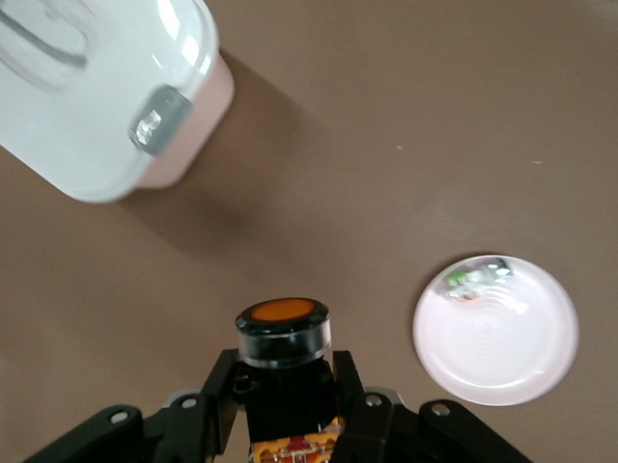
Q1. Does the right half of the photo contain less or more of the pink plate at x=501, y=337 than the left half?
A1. more

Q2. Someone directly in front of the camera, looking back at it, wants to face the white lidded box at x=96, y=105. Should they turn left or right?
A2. right

